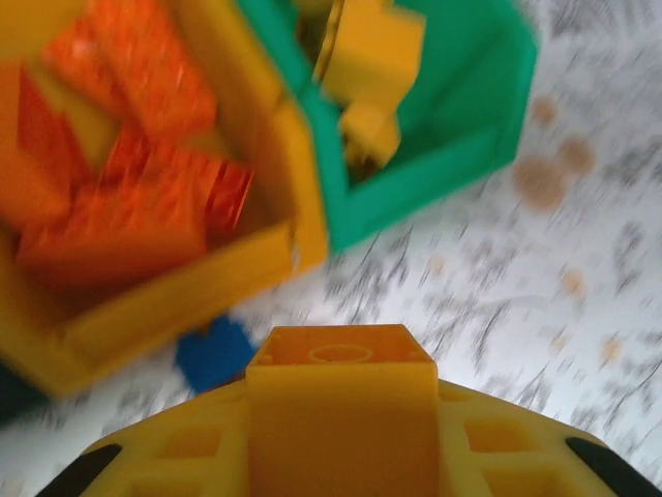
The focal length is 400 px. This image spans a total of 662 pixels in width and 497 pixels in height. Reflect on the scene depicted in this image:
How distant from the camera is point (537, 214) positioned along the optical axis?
256 mm

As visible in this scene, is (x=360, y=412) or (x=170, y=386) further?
(x=170, y=386)

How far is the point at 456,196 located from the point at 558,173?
0.081 meters

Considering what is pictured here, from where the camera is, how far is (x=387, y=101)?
19.4 centimetres

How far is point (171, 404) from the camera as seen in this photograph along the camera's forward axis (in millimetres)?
185

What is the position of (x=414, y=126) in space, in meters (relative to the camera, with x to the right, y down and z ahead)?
(0.049, -0.074, 0.245)

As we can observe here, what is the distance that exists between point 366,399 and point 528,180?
0.239 metres

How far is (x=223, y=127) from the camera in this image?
198 mm

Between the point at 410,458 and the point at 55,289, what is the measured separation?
0.507 feet

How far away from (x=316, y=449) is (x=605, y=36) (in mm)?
376

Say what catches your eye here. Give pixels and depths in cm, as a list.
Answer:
- yellow-orange brick [341, 399]: 6.6 cm

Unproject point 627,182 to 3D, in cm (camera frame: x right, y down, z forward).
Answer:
(20.6, -4.7, 28.0)

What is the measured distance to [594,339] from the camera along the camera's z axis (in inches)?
9.68

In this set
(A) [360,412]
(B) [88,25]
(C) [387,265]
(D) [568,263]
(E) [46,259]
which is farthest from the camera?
(D) [568,263]

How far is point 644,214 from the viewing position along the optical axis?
277 mm

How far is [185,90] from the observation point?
170 mm

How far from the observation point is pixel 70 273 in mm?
153

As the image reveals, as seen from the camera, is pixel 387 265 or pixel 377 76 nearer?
pixel 377 76
